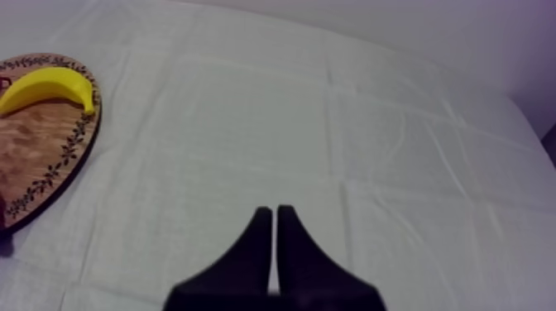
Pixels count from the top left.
So how far away from us is the point at column 260, row 156 in this picture? Tell me briefly. 14.0 in or so.
how far the point at column 201, row 224 from the point at column 209, row 48
Tell me briefly. approx 12.0 in
From the camera, how far is the point at column 201, row 224? Tell me briefly. Around 11.1 in.
The point at column 209, row 48 and the point at column 125, row 145: which is further from the camera? Answer in a sentence. The point at column 209, row 48 is more distant.
how far away is the point at column 201, row 228 from the camera in this shot
Tell me briefly. Maybe 11.0 in.
At what distance from the camera does the point at column 170, row 115 appear? Tell me briefly. Approximately 14.4 in.
How far from the point at column 125, row 145 is the point at column 260, row 156? Tell me briefly. approx 6.0 in
The point at column 400, row 233 is how far from the camera? Answer in a sentence. It's about 12.8 in away.
